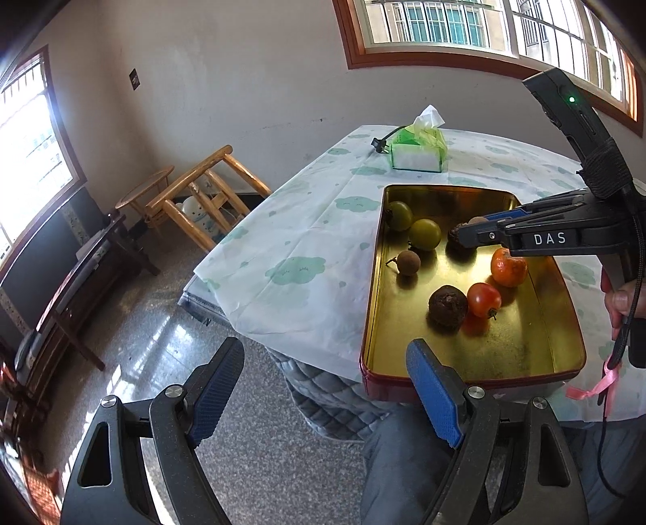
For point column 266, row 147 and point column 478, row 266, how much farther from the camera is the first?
108.8 cm
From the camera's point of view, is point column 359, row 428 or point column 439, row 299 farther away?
point column 359, row 428
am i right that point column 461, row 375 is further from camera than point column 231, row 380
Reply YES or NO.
YES
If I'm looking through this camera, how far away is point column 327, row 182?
42.8 cm
